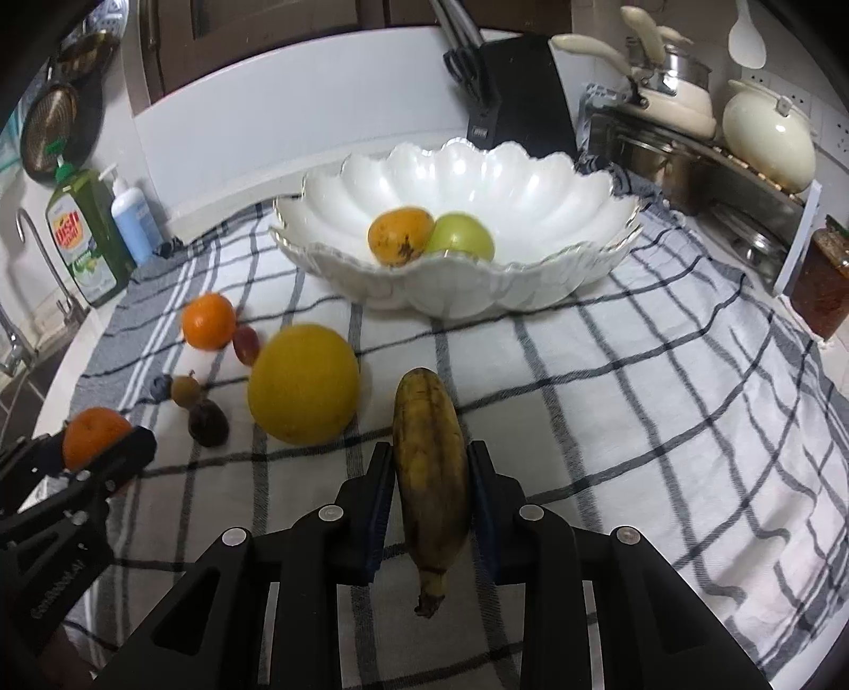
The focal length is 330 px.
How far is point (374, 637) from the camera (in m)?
0.097
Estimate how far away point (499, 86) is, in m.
0.288
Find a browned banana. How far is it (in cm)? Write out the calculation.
Position in the image: (433, 467)
Endpoints: (400, 496), (469, 486)
Size in pixels = √((469 - 400)² + (496 - 486)²) = 70 px
Real size ≈ 2.2 cm
Depth = focal length · real size / size in pixels = 330 · 2.2 / 70 = 10.4 cm
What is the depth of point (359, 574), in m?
0.061
